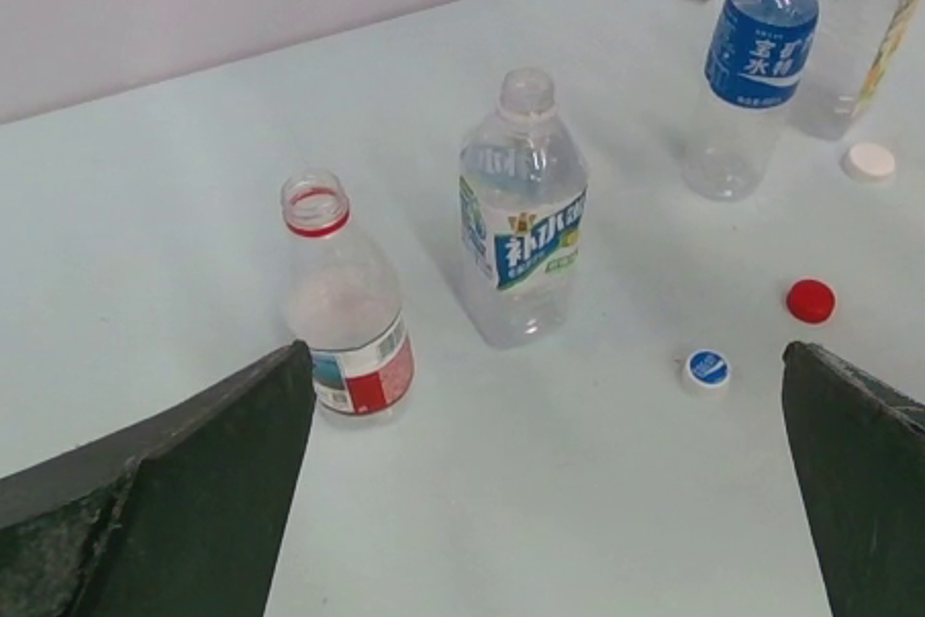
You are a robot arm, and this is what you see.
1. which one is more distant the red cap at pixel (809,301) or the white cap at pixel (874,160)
white cap
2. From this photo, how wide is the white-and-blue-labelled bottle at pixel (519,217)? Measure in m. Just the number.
0.070
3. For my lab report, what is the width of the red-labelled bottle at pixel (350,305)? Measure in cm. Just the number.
6.0
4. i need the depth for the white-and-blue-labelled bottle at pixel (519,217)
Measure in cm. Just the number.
42.7
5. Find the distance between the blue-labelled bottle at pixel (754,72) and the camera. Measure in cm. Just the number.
53.1
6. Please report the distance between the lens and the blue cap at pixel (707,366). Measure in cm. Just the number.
51.1
